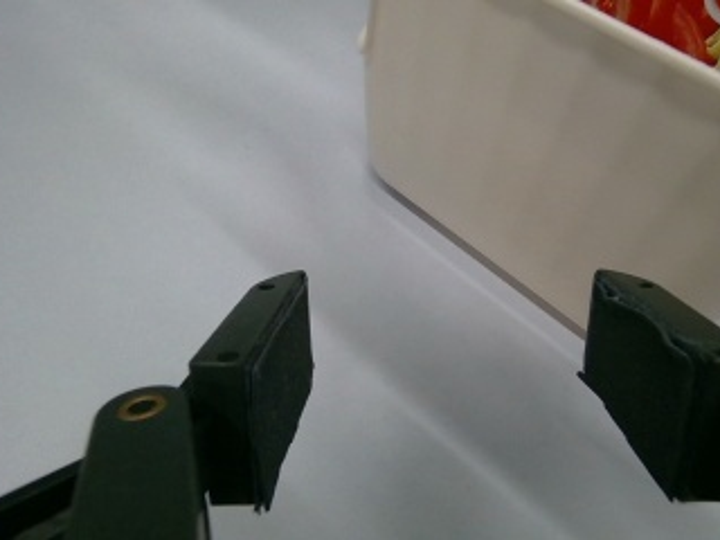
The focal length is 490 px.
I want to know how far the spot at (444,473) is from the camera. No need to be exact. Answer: 5in
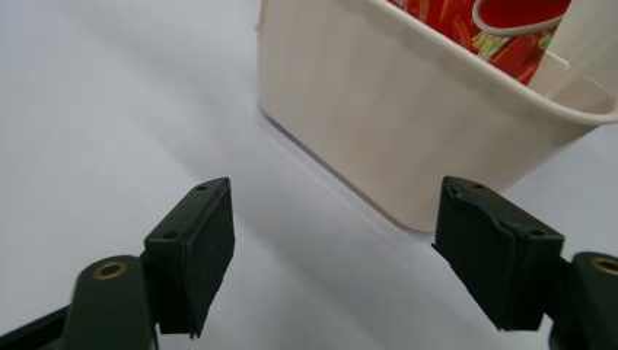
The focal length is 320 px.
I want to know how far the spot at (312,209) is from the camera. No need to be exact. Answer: 6in
